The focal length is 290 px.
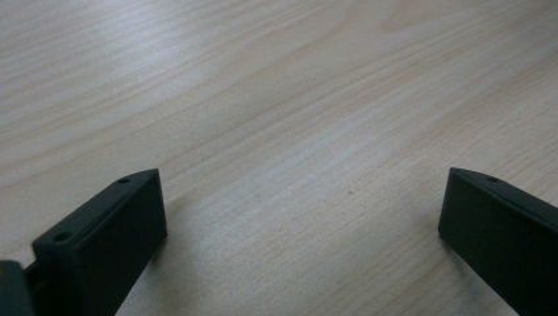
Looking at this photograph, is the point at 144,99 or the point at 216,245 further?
the point at 144,99

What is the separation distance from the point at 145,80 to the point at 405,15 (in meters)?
0.133

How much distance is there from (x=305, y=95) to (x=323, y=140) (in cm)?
2.3

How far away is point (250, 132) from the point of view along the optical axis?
0.375 ft

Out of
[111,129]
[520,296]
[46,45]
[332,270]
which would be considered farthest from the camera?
[46,45]

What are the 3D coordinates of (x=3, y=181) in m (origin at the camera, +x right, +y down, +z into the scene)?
(-0.102, 0.008, 0.105)

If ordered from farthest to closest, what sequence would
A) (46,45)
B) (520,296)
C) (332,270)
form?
1. (46,45)
2. (332,270)
3. (520,296)

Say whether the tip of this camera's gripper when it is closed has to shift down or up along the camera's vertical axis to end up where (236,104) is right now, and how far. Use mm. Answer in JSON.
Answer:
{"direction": "up", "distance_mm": 30}

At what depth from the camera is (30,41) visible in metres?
0.137

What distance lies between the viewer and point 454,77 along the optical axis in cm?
12.8

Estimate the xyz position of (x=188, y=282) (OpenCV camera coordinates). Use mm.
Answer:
(-28, 39, 90)

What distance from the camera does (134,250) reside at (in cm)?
7.0

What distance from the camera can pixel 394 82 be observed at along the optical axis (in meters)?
0.127

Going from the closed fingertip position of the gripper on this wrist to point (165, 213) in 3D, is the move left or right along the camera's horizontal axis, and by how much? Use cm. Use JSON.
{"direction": "left", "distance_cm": 4.6}

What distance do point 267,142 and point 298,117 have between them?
0.056 feet

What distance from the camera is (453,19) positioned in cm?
14.6

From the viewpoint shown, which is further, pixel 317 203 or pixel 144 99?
pixel 144 99

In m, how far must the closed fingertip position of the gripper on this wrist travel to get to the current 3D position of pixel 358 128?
0.030

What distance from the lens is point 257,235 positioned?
3.79 inches

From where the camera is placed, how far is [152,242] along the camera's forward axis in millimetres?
79

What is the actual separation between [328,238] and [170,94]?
8.8 centimetres

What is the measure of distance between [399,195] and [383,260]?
0.024 metres

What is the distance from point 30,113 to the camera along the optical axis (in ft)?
0.386

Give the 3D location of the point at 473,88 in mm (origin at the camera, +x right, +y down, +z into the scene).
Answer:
(86, -31, 125)

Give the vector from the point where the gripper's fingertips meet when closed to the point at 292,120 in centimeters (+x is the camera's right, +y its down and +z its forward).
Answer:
(-0.4, -2.3, 0.4)

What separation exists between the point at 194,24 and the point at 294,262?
0.123 m

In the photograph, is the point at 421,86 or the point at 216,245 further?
the point at 421,86
